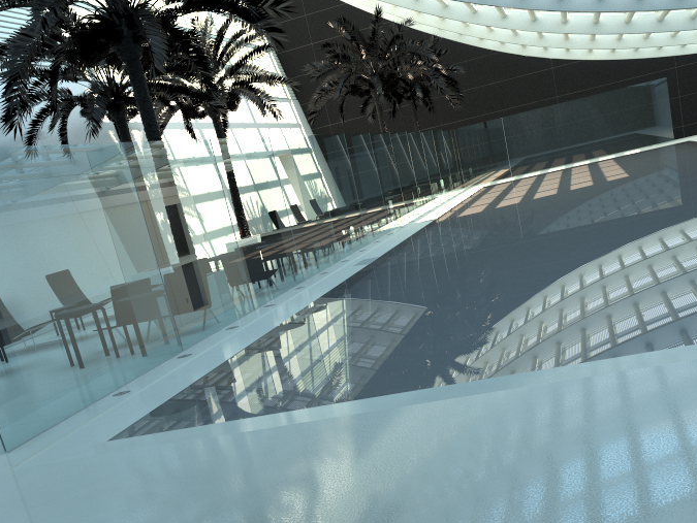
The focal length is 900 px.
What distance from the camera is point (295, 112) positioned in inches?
1746

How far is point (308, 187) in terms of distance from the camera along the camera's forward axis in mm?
18694

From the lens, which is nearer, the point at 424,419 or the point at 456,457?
the point at 456,457

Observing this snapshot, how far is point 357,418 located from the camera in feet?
20.9

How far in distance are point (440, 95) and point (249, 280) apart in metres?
31.1

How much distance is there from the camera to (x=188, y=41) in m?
16.6

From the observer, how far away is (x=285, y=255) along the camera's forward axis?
1646 centimetres

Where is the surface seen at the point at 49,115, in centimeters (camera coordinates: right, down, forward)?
(-668, -318, 2128)

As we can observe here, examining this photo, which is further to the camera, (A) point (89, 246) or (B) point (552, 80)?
(B) point (552, 80)

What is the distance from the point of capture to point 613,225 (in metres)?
15.0

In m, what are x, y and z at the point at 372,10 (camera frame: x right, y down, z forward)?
(1.09, -11.06, 43.70)

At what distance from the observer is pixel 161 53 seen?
1338 centimetres

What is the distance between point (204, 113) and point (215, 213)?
14.2m

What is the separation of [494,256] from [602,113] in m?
28.7

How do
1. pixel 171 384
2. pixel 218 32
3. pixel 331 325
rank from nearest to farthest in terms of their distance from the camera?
pixel 171 384
pixel 331 325
pixel 218 32

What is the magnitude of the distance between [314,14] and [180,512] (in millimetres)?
41692

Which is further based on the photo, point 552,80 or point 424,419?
point 552,80

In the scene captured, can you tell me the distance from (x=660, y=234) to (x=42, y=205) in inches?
316

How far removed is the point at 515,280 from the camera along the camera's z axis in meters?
11.5

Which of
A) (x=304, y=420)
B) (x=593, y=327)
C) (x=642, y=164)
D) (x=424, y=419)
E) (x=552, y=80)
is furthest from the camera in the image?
(x=552, y=80)

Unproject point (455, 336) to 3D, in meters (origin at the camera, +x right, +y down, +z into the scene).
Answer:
(1.04, 0.73, 8.77)

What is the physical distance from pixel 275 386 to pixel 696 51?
1465 inches

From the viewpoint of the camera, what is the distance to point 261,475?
553cm
